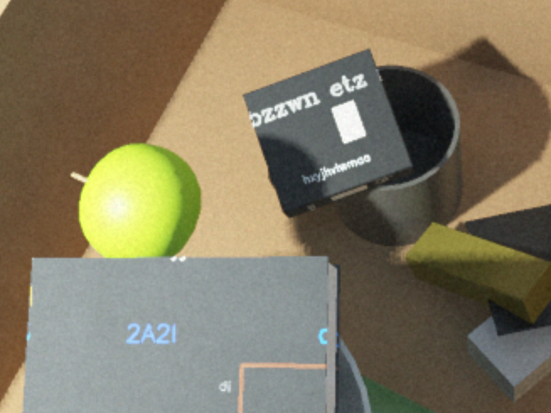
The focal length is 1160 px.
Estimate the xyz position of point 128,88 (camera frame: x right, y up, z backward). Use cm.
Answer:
(-9.9, 8.0, -78.4)

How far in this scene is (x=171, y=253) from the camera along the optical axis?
589mm

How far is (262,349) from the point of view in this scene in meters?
0.546

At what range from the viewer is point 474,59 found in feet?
2.668

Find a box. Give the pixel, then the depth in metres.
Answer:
(327, 134), 0.676 metres

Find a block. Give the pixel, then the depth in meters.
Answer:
(484, 270), 0.691 meters

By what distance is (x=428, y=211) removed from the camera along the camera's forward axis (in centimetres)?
73.0

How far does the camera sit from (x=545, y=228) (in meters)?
0.714

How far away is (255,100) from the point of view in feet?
2.249

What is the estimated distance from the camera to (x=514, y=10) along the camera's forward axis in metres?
0.741

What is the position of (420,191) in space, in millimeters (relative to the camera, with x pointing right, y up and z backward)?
(88, 9, -701)

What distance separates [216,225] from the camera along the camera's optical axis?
0.795m
